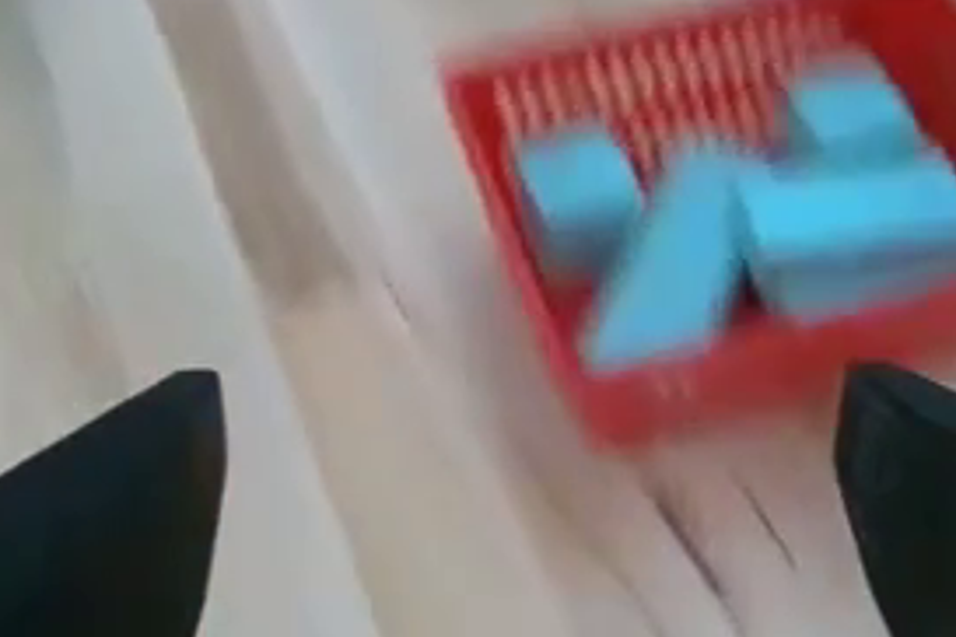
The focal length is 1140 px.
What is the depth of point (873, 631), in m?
0.26
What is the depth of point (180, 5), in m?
0.43
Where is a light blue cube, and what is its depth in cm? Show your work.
Location: (576, 187)
Edge pixels: (565, 130), (601, 272)
Size in the image = sqrt((601 - 565)**2 + (272 - 130)**2) = 146 px
Actual size ~ 4.2 cm
Depth = focal length * actual size / size in the image = 1140 * 4.2 / 146 = 32.8 cm
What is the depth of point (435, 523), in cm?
28.8
